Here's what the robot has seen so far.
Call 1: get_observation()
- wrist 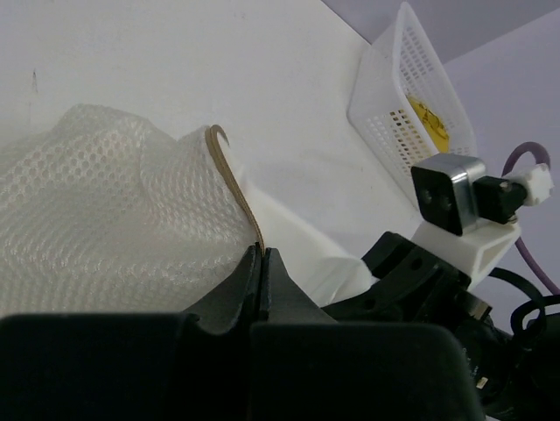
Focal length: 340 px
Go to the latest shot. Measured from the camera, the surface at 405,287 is 17 centimetres away.
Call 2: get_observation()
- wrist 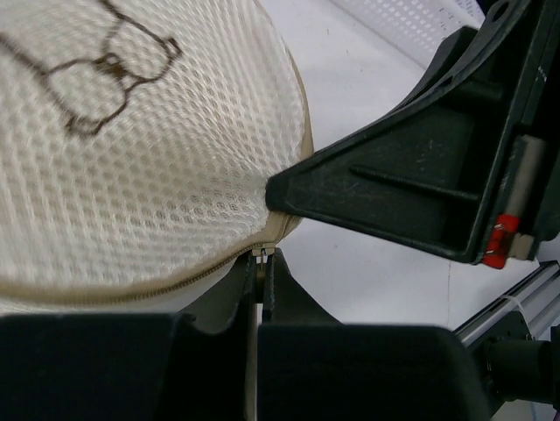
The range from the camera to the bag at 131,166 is 12 centimetres.
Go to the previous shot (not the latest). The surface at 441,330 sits 3 centimetres from the camera.
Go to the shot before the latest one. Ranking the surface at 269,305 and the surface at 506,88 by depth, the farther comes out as the surface at 506,88.
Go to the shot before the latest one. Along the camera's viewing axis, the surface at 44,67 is 24 centimetres out.
